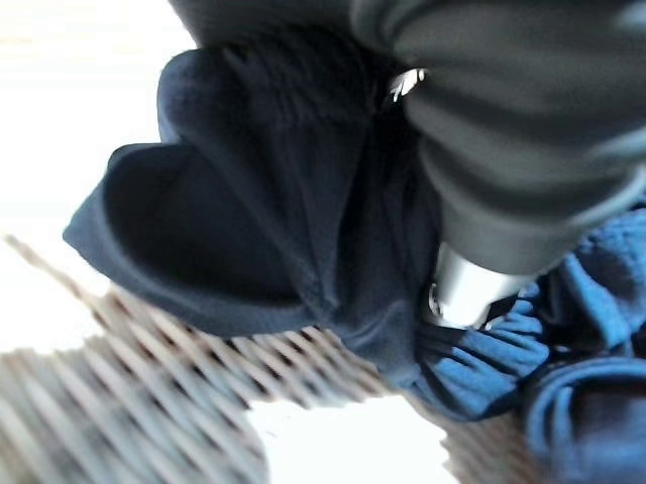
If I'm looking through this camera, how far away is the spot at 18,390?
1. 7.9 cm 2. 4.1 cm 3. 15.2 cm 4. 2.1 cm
1. 7.9 cm
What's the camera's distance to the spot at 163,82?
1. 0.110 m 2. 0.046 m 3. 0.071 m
3. 0.071 m
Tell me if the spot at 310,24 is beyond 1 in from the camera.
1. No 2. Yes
2. Yes
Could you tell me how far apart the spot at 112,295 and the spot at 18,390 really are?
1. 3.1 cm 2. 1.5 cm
1. 3.1 cm
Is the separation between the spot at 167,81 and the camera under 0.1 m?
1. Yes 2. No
1. Yes
